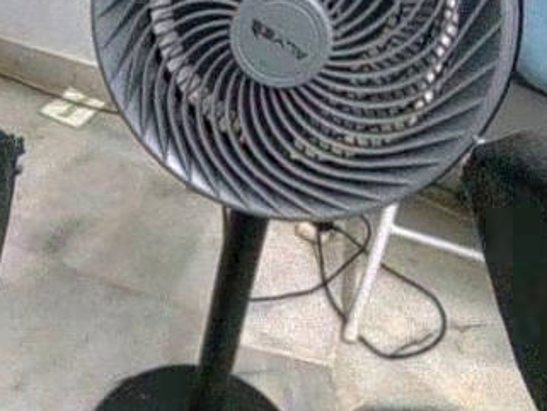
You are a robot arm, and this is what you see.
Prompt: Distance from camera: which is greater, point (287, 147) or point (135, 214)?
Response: point (135, 214)

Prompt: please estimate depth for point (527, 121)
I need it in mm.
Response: 952

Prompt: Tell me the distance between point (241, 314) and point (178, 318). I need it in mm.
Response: 362

